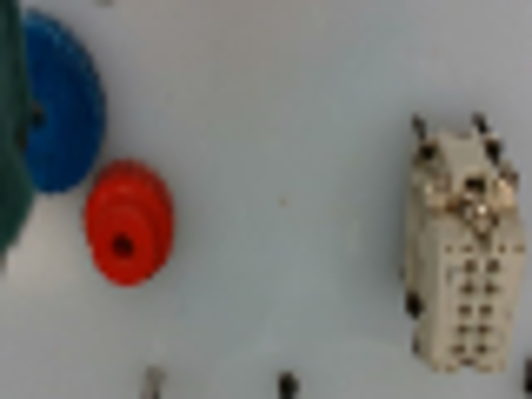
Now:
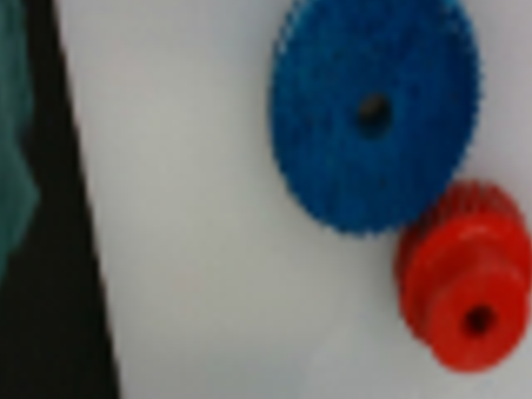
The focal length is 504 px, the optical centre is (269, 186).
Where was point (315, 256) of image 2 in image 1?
out of view
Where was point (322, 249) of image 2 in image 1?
out of view
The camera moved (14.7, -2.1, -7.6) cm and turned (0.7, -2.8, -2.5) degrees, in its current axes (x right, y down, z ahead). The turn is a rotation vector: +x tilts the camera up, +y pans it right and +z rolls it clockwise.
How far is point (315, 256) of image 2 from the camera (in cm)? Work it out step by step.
Match in image 1: out of view, so can't triangulate
Depth by eye ~ 31.3 cm
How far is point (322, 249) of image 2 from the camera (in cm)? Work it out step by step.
Match in image 1: out of view, so can't triangulate
Depth by eye ~ 31.1 cm
